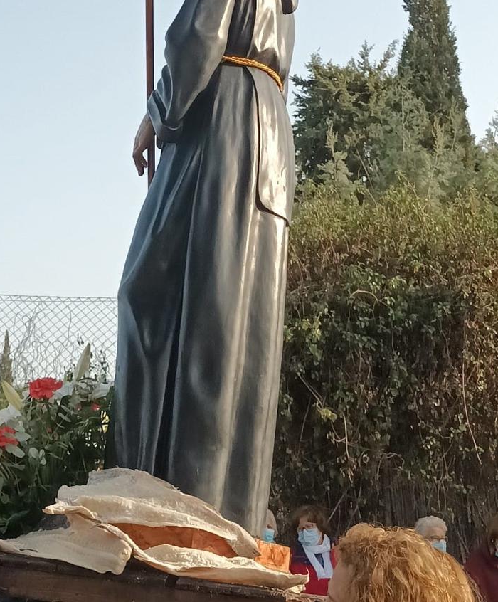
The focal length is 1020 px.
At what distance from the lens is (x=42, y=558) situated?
2.29m

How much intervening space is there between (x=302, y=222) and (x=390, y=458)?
93.7 inches

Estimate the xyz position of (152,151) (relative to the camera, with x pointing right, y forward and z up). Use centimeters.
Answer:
(-35, 366, 54)

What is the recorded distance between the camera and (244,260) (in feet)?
10.8

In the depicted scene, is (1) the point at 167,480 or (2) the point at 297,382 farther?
(2) the point at 297,382

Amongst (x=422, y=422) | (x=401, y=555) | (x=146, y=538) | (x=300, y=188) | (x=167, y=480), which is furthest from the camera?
(x=300, y=188)

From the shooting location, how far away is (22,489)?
316 cm

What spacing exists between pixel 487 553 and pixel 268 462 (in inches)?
132

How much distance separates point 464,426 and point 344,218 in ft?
7.54

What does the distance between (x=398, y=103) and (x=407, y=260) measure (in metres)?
8.65

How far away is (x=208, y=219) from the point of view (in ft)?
10.7

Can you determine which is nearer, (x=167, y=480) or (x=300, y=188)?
(x=167, y=480)

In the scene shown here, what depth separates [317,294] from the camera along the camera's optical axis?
9126 millimetres

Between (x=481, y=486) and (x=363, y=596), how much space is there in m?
7.31

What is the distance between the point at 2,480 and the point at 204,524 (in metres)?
0.84

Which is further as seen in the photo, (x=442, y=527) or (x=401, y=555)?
(x=442, y=527)

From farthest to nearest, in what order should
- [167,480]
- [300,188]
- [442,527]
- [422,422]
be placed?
[300,188] > [422,422] > [442,527] > [167,480]

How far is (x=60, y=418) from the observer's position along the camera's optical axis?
333cm

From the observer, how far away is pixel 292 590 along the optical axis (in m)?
2.18

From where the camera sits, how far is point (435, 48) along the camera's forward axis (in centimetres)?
2018

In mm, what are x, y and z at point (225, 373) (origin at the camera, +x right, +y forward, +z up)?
(-74, 3168, -223)

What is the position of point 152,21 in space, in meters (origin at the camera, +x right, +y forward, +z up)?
(-0.36, 3.82, 1.06)

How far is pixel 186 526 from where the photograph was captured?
2.55 meters
